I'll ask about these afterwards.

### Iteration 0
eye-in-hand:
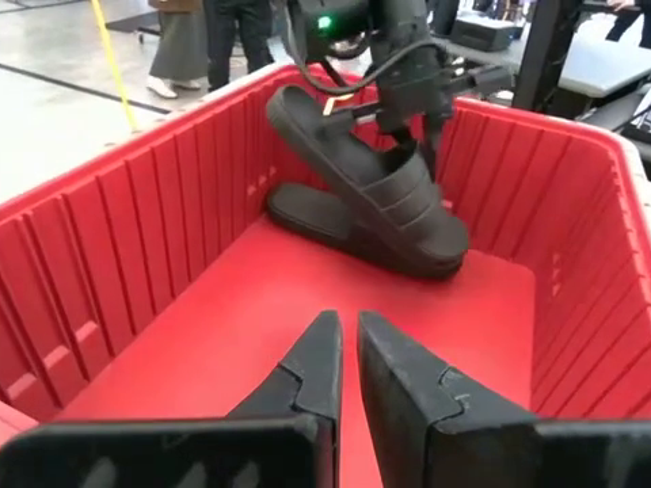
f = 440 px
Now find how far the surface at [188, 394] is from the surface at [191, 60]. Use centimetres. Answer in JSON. {"estimate_cm": 280.3}

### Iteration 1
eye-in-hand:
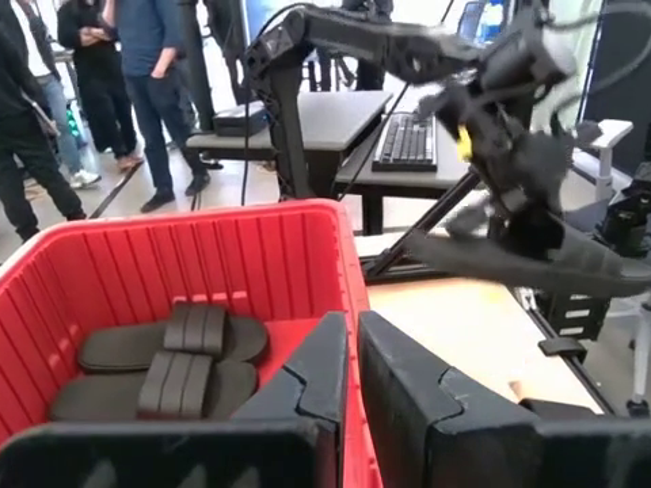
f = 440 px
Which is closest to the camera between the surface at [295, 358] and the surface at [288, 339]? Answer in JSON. {"estimate": "surface at [295, 358]"}
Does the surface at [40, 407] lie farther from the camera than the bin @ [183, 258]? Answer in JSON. {"estimate": false}
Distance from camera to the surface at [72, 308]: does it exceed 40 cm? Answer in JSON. {"estimate": true}

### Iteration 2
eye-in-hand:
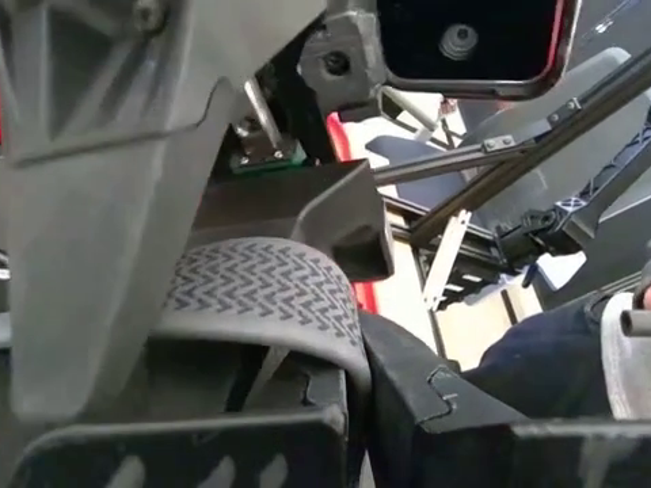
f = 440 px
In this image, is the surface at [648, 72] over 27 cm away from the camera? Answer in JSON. {"estimate": true}
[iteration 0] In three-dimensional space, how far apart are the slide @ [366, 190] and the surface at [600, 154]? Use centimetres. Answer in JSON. {"estimate_cm": 27.8}

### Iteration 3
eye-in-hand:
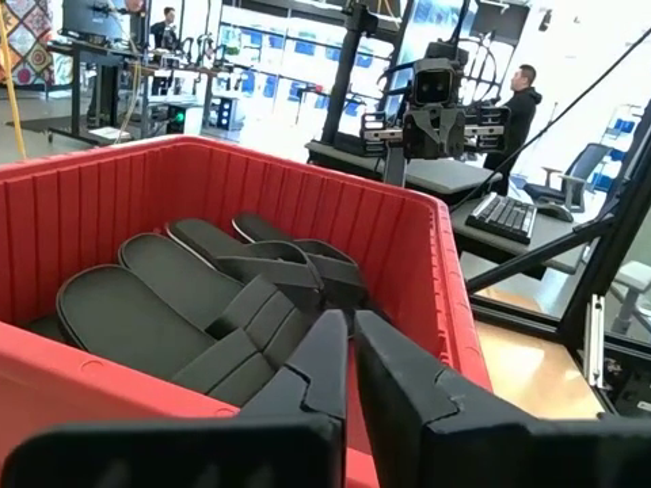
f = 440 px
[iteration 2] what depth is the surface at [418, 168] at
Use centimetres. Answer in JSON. {"estimate_cm": 55.7}
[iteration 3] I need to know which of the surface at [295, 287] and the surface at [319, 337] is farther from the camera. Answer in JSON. {"estimate": "surface at [295, 287]"}
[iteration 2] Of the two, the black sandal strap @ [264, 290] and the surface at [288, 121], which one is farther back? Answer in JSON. {"estimate": "surface at [288, 121]"}
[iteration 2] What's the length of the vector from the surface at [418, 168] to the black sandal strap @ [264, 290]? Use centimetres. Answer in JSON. {"estimate_cm": 50.5}
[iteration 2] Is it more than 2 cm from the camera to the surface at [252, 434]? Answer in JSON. {"estimate": true}
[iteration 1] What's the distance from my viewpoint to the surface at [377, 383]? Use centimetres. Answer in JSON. {"estimate_cm": 8.5}
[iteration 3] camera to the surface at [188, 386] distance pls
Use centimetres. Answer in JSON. {"estimate_cm": 31.7}
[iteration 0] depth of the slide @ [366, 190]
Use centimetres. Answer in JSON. {"estimate_cm": 42.1}
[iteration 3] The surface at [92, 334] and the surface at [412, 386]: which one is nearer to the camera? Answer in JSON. {"estimate": "surface at [412, 386]"}
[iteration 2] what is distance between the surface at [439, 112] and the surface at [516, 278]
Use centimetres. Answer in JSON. {"estimate_cm": 35.2}
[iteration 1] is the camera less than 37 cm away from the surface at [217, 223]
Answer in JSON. {"estimate": false}
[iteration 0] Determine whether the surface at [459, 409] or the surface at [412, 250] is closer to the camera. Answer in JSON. {"estimate": "surface at [459, 409]"}
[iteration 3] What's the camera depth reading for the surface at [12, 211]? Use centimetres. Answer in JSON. {"estimate_cm": 39.0}
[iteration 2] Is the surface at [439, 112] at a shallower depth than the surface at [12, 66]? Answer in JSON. {"estimate": false}
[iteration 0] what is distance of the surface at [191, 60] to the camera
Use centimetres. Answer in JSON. {"estimate_cm": 277.0}
